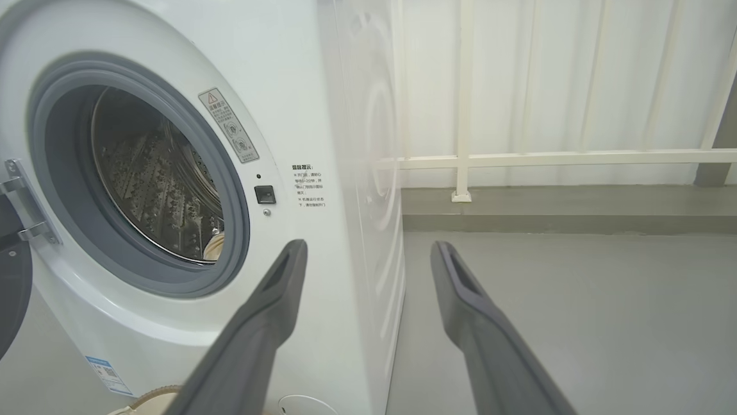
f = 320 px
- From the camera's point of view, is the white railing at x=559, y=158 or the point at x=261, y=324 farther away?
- The white railing at x=559, y=158 is the farther one.
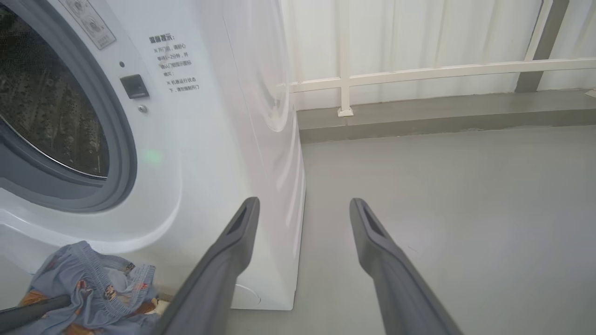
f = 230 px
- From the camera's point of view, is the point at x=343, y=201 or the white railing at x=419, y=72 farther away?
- The white railing at x=419, y=72 is the farther one.
